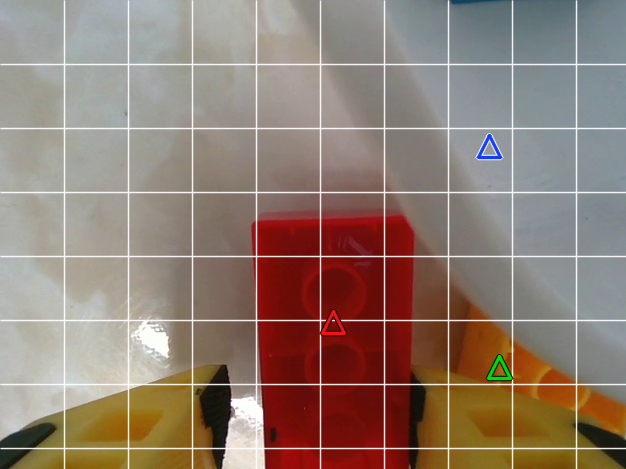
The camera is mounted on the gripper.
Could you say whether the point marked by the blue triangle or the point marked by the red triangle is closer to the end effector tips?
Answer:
the point marked by the red triangle
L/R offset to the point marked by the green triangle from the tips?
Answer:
right: 1.6 inches
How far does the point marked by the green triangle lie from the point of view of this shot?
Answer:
3.3 inches
